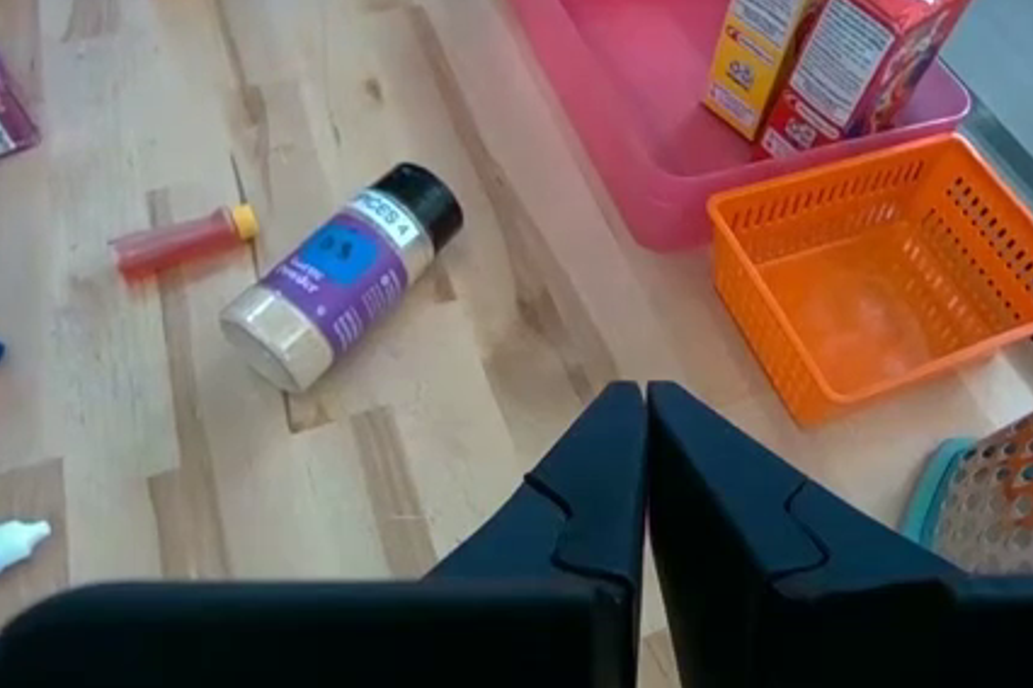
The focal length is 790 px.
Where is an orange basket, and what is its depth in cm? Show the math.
Pixel: (893, 270)
Edge pixels: (736, 321), (1021, 204)
Apparent span = √((1021 - 736)² + (321 - 204)²) = 308 px
Real span ≈ 15.2 cm
Depth = focal length · real span / apparent span = 790 · 15.2 / 308 = 39.0 cm
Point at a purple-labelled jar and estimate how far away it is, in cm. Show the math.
Pixel: (294, 320)
Edge pixels: (250, 363), (445, 186)
Apparent span = √((445 - 250)² + (363 - 186)²) = 263 px
Real span ≈ 11.6 cm
Depth = focal length · real span / apparent span = 790 · 11.6 / 263 = 34.8 cm
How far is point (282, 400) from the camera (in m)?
0.344
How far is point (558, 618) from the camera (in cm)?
3.5
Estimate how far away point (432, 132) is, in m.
0.444
